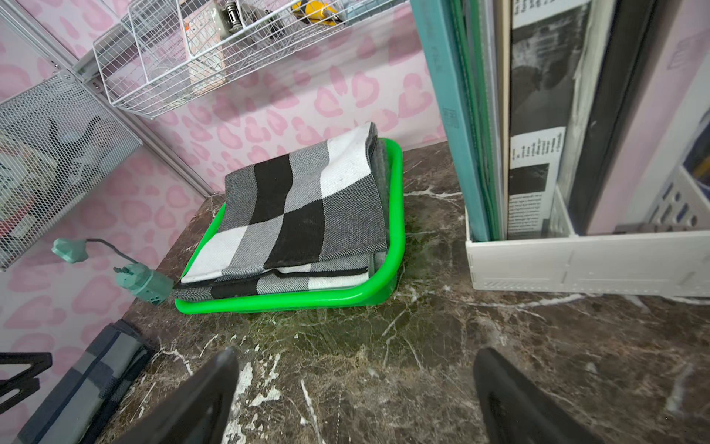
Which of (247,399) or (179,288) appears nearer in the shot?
(247,399)

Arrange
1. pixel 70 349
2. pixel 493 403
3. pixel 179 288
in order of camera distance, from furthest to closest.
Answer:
1. pixel 70 349
2. pixel 179 288
3. pixel 493 403

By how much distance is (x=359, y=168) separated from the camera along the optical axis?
317mm

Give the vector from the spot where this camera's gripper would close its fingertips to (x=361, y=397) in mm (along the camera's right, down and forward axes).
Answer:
(10, 137, 190)

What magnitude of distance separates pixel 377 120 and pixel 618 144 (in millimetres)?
423

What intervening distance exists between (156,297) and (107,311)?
0.187m

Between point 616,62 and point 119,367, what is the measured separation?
725 millimetres

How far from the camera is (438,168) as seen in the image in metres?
0.449

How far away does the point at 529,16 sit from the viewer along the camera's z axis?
0.153 metres

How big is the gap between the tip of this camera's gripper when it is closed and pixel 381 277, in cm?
16.1

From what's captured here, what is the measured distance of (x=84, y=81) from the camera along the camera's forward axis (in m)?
0.577

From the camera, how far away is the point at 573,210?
0.215 metres

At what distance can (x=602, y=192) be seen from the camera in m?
0.182

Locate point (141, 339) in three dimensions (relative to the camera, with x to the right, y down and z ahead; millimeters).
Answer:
(-429, 221, 504)

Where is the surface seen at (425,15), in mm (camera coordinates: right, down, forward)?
(37, -98, 126)

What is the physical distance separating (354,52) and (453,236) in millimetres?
349

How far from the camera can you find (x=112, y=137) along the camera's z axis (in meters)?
0.572

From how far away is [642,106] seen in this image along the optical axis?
13.7 cm

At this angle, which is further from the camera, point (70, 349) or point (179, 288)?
point (70, 349)

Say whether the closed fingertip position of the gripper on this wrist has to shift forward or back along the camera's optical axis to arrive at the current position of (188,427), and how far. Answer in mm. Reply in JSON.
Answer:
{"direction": "back", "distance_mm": 27}

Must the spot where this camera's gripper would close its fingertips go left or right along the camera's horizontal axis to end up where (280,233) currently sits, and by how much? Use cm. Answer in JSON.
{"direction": "left", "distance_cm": 10.2}

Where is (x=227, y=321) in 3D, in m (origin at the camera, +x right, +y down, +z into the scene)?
(-0.226, 0.166, 0.449)

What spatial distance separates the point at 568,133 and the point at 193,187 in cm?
94.6

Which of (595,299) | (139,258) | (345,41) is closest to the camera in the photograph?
(595,299)

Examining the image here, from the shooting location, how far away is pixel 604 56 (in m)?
0.144

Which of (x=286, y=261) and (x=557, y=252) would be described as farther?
(x=286, y=261)

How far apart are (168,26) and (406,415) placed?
0.692 metres
